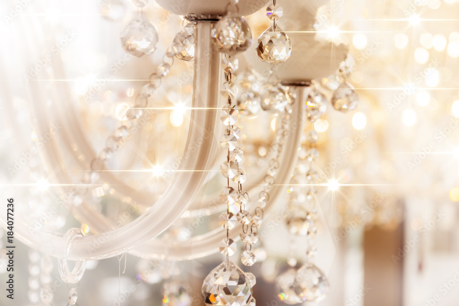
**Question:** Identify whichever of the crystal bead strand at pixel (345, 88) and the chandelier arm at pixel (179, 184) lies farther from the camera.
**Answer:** The crystal bead strand.

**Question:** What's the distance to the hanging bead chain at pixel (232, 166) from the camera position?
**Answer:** ~46.9 centimeters.

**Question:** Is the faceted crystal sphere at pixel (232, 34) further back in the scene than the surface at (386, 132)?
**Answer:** No.

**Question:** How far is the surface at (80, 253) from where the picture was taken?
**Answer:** ~51.3 centimeters.

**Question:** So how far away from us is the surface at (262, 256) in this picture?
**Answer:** ~81.9 centimeters.

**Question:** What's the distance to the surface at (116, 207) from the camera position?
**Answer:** ~72.0 centimeters.

